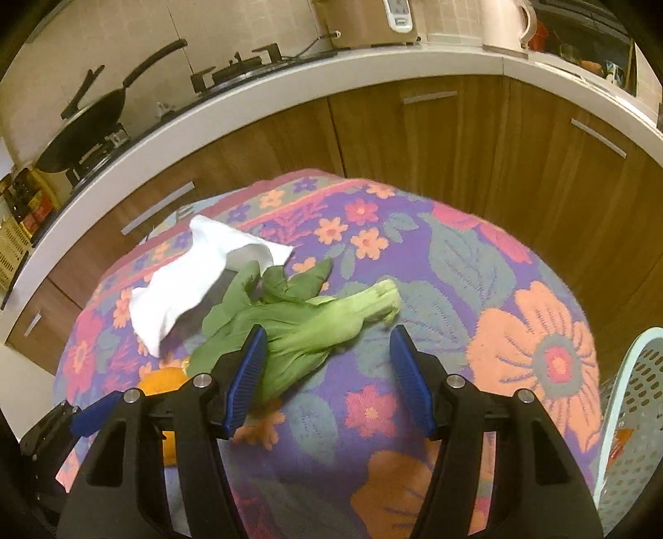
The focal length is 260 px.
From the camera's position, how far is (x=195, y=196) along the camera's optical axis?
328 mm

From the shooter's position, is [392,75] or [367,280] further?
[392,75]

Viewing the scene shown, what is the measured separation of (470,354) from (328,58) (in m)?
0.443

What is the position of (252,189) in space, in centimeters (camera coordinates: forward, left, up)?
(26.8, 8.8, 8.9)

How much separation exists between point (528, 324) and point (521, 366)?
0.085 ft

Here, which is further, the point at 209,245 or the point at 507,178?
the point at 507,178

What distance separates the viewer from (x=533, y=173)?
447 mm

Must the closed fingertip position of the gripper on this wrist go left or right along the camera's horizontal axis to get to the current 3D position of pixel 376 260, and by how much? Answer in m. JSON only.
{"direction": "right", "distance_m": 0.030}

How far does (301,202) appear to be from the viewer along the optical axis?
23.0cm

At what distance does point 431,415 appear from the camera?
6.4cm

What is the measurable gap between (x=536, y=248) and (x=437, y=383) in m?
0.723

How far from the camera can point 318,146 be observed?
36.7 cm

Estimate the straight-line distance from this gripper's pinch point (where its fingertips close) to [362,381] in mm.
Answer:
28

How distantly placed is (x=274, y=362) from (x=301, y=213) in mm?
139

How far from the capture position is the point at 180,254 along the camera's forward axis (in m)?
0.237

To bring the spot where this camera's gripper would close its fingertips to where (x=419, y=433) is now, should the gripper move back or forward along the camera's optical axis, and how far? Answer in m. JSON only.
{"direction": "back", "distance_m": 0.029}

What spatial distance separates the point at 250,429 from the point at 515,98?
2.372 ft

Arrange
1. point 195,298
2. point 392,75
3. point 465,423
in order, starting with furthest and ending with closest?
point 392,75, point 195,298, point 465,423

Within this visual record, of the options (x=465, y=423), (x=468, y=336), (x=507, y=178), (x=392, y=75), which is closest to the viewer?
(x=465, y=423)

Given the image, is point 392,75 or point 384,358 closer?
point 384,358

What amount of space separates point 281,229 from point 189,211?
16.9 centimetres

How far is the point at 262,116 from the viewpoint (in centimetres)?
28.9

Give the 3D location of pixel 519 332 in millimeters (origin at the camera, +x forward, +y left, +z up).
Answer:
(113, -108, -36)

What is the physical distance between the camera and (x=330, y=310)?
130 mm

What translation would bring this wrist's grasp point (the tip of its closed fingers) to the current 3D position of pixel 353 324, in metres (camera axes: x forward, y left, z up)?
(0.000, -0.010, 0.008)

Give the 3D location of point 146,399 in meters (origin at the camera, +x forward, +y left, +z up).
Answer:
(0.062, 0.063, -0.045)

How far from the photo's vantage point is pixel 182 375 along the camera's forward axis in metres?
0.127
